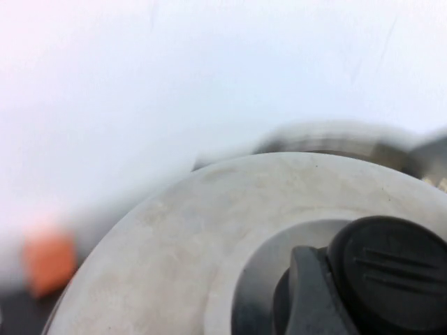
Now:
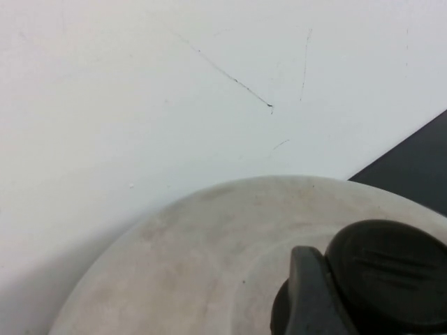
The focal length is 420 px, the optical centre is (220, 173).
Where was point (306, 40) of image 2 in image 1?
[387, 34]
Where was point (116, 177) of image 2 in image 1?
[259, 93]
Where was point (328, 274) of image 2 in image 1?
on the gripper
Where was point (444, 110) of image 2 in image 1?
out of view
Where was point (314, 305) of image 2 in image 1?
on the gripper
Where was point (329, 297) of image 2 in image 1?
on the gripper
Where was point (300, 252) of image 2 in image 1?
on the gripper
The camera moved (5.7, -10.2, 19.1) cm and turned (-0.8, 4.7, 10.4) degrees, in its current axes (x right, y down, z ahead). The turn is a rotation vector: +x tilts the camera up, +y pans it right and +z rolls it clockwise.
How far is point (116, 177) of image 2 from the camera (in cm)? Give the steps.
Same point in image 1: (259, 93)
Lens distortion: small
Corrected for the turn = (259, 93) rotated by (0.8, -4.7, -10.4) degrees = (209, 85)
Shift in x = 209 - 116 = 93 px
Pixels from centre = 209 - 220 = -11 px
Depth = (focal length * move right - pixels from centre * move ahead) / shift = (420 * 5.7 - (-11) * 19.1) / 93 = (2394 - (-210.1)) / 93 = 2604.1 / 93 = 28.0 cm
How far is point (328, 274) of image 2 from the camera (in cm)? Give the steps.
Same point in image 1: it moves with the camera, so can't triangulate
Depth by eye ~ 9.4 cm
